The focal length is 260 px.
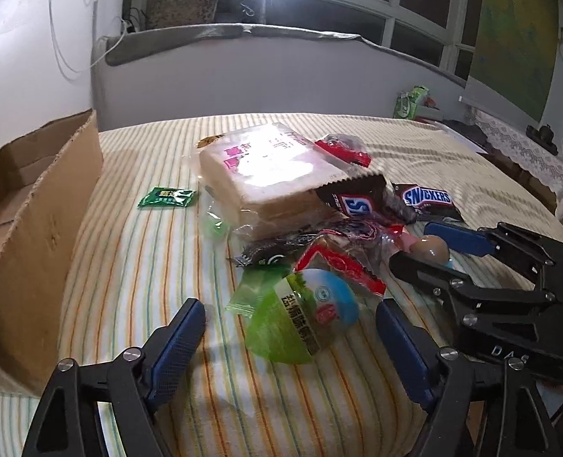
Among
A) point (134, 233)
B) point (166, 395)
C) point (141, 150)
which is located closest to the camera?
point (166, 395)

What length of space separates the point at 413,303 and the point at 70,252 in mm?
219

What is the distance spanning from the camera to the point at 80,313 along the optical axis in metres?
0.102

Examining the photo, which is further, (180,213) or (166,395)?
(180,213)

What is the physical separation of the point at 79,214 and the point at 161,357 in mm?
154

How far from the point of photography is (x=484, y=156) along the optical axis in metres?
0.652

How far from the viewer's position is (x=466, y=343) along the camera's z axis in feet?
0.269

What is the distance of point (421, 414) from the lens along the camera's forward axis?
8.0 cm

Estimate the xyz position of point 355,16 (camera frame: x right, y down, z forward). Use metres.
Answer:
(0.465, -1.388, 1.207)

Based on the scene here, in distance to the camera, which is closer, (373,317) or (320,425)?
(320,425)

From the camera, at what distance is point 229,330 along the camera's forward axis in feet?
0.365

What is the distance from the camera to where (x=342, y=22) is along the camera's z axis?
122.3cm

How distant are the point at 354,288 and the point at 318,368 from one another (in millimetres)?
39

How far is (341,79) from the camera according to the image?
2.539 feet

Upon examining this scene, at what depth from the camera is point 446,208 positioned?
186 mm

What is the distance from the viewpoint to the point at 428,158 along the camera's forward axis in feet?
1.043

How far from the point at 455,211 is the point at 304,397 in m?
0.196

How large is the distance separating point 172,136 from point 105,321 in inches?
10.01

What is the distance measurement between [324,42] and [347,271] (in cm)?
85.0

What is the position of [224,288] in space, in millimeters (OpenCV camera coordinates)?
(-30, 31, 130)

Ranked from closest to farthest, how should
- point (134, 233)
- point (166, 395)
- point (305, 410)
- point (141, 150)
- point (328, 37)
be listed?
1. point (166, 395)
2. point (305, 410)
3. point (134, 233)
4. point (141, 150)
5. point (328, 37)

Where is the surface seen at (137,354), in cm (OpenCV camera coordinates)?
(-4.9, 4.2, 6.9)
